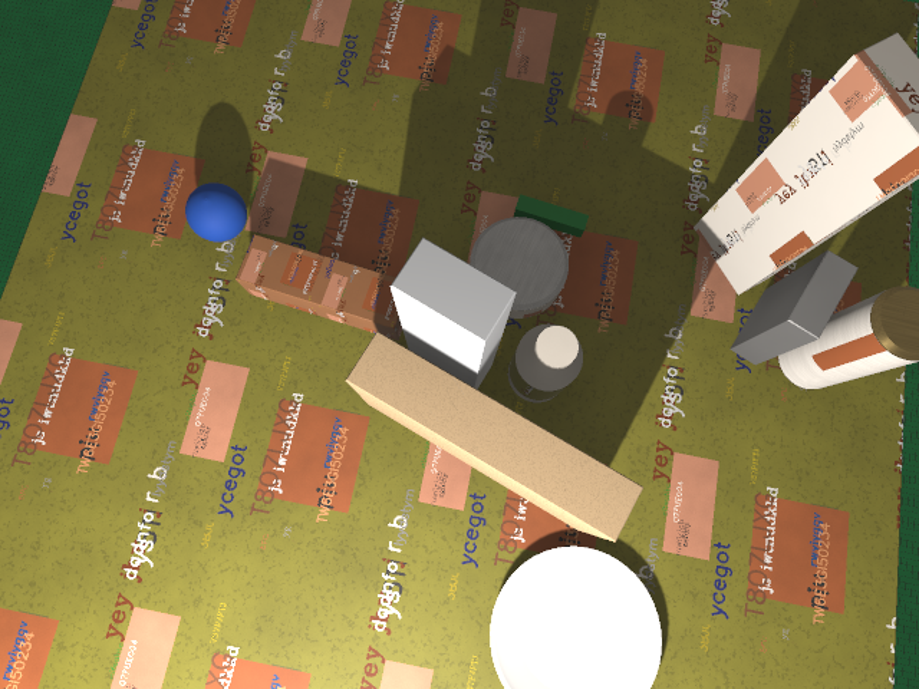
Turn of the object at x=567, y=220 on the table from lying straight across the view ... 18°
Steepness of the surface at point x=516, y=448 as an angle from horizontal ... 0°
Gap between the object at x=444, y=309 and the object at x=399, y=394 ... 0.4 in
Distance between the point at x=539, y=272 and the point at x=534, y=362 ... 4.2 in
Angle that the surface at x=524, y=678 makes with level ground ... 20°
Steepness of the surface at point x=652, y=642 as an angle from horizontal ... 22°
